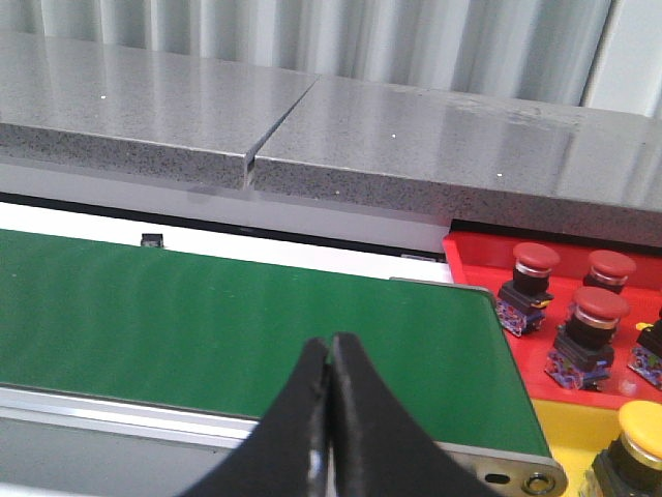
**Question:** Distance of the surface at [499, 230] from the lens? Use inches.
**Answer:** 21.5 in

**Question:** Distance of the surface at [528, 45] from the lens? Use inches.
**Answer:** 41.9 in

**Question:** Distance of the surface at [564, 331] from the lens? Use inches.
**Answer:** 15.5 in

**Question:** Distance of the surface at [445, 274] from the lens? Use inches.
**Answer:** 21.2 in

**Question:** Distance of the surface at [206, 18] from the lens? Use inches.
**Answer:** 42.6 in

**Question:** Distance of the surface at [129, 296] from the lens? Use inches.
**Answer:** 12.9 in

